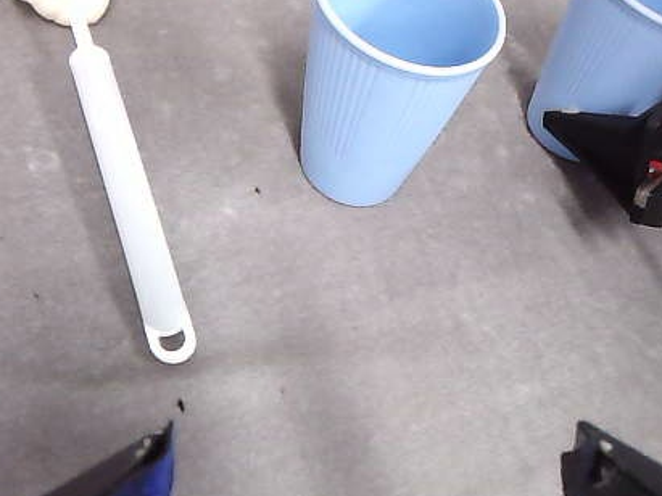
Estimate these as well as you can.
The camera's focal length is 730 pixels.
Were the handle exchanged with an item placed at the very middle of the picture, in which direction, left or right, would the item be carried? left
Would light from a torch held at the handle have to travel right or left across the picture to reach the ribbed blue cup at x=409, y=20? right
